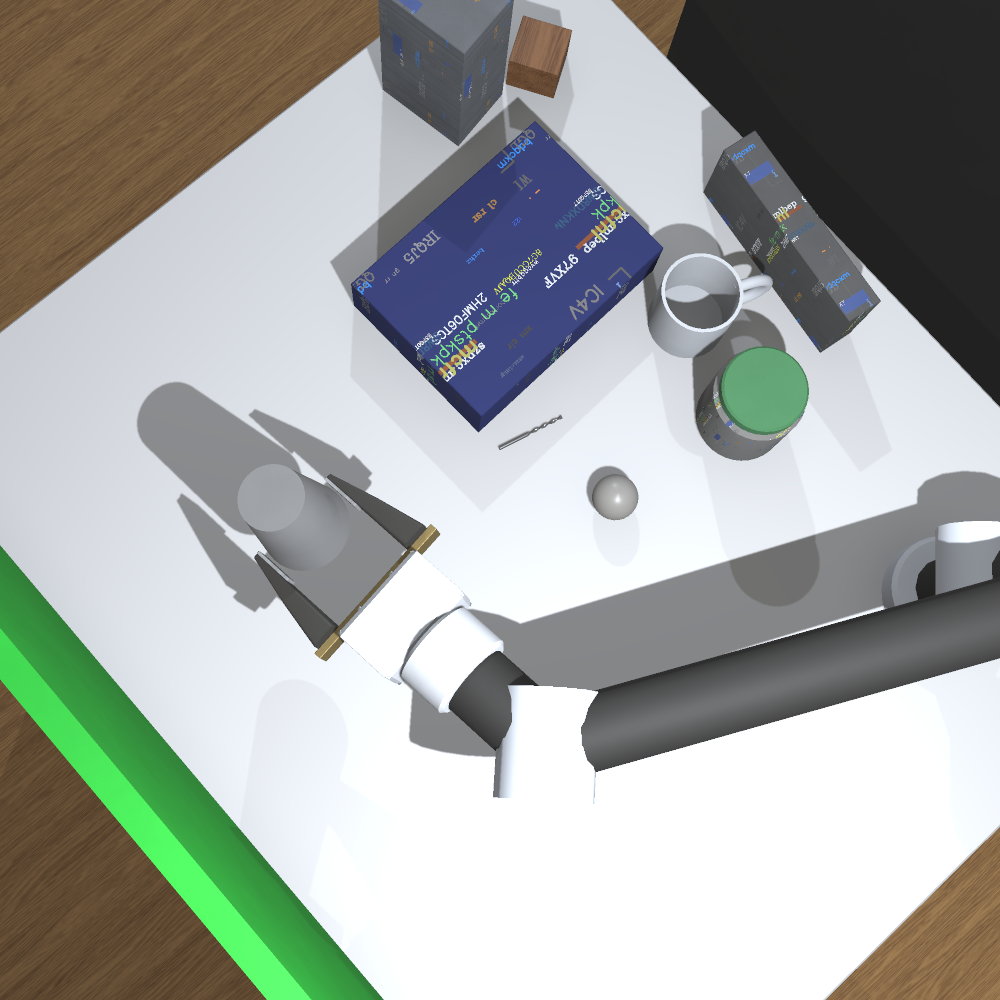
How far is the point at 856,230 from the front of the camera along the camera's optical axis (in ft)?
6.67

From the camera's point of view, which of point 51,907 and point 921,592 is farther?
point 51,907

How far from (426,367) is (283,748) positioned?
1.127 ft

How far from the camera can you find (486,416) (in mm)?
1236

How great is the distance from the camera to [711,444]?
4.152 feet

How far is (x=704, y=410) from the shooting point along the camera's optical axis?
1.24 meters

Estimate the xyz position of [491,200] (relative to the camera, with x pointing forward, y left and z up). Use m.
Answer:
(1.251, 0.007, 0.259)

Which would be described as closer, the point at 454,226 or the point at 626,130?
the point at 454,226

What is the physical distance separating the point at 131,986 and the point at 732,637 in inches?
44.74

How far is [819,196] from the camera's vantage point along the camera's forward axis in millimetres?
2050

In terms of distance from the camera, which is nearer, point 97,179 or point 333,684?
point 333,684

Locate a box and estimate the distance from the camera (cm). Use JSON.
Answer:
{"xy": [505, 275], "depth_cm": 123.9}

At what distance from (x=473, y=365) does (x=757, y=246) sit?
0.28 m

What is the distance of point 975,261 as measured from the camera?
1.85m

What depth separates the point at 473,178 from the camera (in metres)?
1.25

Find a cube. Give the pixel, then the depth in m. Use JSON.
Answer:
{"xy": [538, 56], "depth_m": 1.293}

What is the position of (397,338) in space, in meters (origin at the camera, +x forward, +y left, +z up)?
(1.246, 0.088, 0.139)

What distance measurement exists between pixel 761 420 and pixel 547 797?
0.38 metres

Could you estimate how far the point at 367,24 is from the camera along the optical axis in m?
2.25
